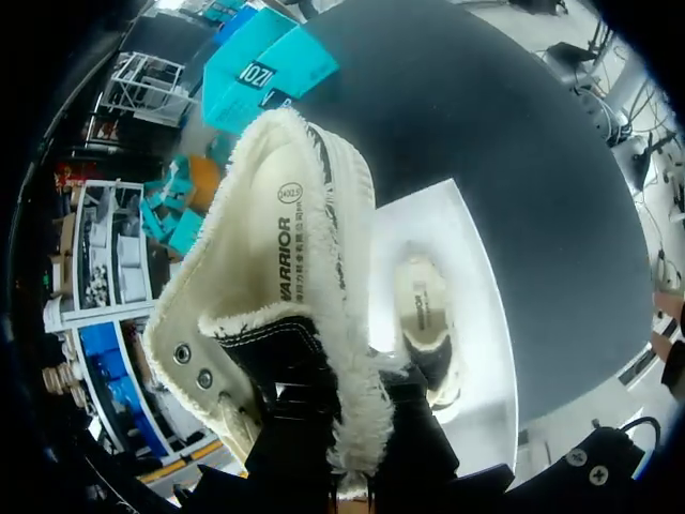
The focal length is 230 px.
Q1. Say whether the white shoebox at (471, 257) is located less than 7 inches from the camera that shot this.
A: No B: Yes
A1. A

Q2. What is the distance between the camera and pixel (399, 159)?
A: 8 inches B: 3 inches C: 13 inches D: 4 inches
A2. C

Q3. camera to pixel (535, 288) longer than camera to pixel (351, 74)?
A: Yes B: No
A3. B

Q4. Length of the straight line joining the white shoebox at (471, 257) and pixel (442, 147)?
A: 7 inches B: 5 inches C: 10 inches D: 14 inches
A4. A

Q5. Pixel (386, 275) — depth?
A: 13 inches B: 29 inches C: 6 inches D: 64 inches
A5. A

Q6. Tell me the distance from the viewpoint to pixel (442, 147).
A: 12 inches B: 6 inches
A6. A

